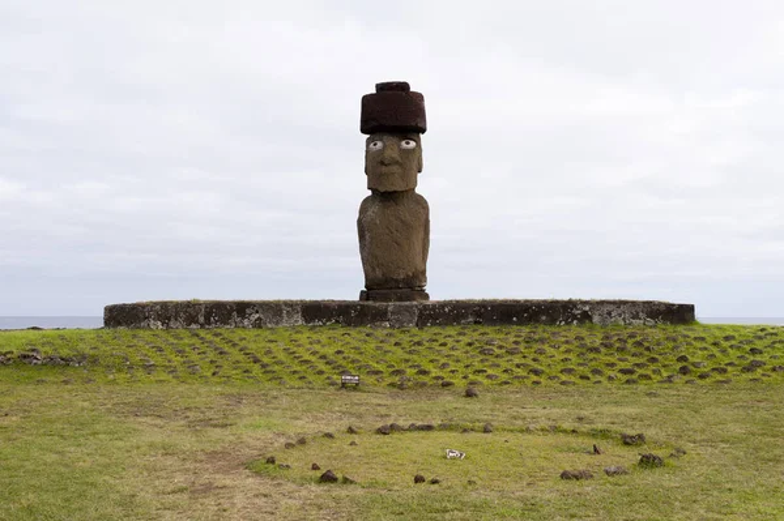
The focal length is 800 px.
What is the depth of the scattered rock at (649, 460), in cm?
786.3
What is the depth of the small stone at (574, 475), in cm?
741.4
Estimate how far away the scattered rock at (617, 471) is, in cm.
756.4
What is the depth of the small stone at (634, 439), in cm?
906.2
